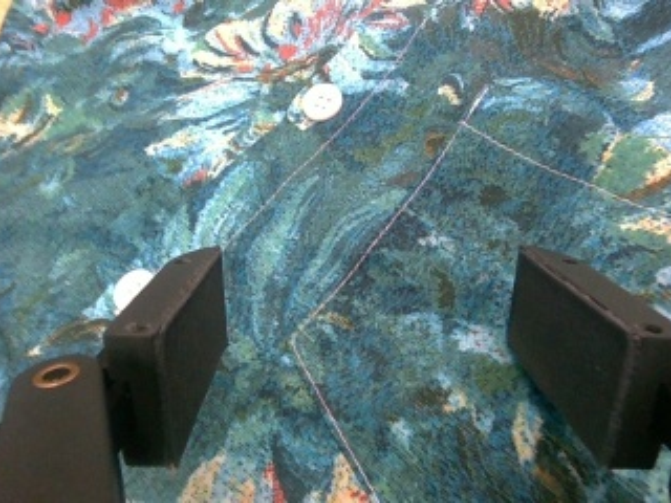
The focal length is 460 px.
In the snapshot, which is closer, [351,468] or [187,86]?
[351,468]

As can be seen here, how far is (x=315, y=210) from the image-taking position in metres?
0.12

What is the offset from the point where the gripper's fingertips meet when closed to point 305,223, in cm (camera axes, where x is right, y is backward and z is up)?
(-1.5, -1.1, 1.6)

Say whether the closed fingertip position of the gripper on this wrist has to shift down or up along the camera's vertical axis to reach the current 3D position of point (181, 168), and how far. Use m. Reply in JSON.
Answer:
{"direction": "up", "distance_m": 0.034}

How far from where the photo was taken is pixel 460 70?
0.13 m

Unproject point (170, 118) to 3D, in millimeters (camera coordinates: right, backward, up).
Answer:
(-57, -157, 46)

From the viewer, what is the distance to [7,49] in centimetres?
20.7

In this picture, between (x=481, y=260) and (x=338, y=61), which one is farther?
(x=338, y=61)

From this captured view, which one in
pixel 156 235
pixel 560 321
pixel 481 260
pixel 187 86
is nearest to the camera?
pixel 560 321

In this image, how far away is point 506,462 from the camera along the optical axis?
8.6cm

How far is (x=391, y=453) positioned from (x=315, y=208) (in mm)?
64

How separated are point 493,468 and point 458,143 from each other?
7.9cm

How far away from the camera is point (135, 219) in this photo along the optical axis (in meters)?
0.13

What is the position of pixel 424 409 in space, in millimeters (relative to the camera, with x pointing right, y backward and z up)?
(18, -94, -33)

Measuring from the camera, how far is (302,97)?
14.6 centimetres

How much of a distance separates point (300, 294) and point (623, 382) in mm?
70

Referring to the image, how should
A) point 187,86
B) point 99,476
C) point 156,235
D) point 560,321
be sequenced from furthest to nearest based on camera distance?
point 187,86, point 156,235, point 560,321, point 99,476

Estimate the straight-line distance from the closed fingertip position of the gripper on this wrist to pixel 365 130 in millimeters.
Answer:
49

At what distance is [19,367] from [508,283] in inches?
4.96

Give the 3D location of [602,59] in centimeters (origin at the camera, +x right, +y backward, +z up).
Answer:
(8.0, -13.6, 5.7)

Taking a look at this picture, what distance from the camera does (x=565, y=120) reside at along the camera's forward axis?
116 millimetres

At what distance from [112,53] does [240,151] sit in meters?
0.11

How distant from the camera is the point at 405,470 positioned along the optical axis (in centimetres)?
8.9

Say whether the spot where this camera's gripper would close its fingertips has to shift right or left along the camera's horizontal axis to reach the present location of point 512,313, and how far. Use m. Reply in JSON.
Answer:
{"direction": "right", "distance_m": 0.029}

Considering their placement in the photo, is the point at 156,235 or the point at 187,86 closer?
the point at 156,235

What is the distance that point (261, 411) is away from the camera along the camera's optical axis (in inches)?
3.96
